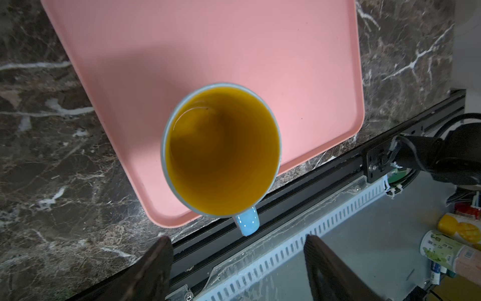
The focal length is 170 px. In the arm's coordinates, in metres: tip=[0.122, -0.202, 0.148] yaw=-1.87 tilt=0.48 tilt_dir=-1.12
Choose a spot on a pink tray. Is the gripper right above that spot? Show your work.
Pink tray: at (146, 50)
Going straight down, the gripper lands at: (198, 176)
Error right in the image: about -0.052 m
Error up in the image: about 0.139 m
Image right, in the arm's axes = (cos(yaw), sin(yaw)) = (cos(-1.87), sin(-1.87)) = (-0.295, -0.956)
Image up, in the arm's axes = (-sin(yaw), cos(yaw)) = (0.956, -0.295)
Move = error right * image right + error up * image up = -0.052 * (-0.295, -0.956) + 0.139 * (0.956, -0.295) = (0.148, 0.009) m
New position = tip + move = (0.122, -0.202) + (0.148, 0.009) = (0.270, -0.193) m
Distance to move = sqrt(0.148^2 + 0.009^2) = 0.148 m
Lined up (within 0.02 m)? 0.148 >= 0.02, so no
